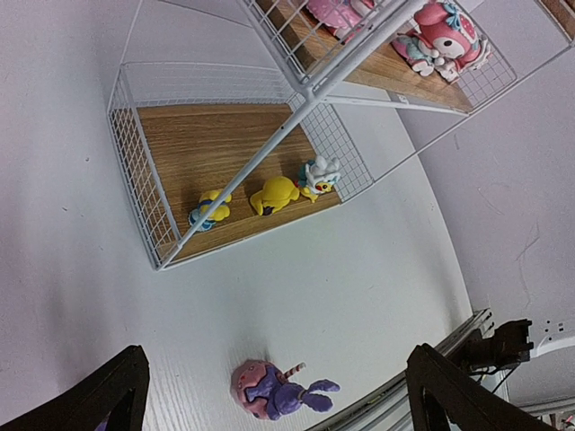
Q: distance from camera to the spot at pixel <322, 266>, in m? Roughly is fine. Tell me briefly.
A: Along the camera's viewing axis, the spot at pixel <322, 266> is 0.41 m out.
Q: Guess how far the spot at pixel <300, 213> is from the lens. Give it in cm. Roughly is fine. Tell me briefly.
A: In camera coordinates, the spot at pixel <300, 213> has a depth of 41 cm.
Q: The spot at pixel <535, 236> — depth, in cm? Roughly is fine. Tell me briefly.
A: Seen from the camera, the spot at pixel <535, 236> lies at a depth of 55 cm.
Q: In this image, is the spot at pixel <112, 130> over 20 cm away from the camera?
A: Yes.
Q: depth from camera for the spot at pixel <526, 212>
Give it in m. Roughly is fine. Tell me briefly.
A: From the lens, the spot at pixel <526, 212> is about 0.57 m away.
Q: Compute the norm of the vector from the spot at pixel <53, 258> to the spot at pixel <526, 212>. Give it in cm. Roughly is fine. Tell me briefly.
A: distance from the spot at pixel <53, 258> to the spot at pixel <526, 212> is roughly 87 cm
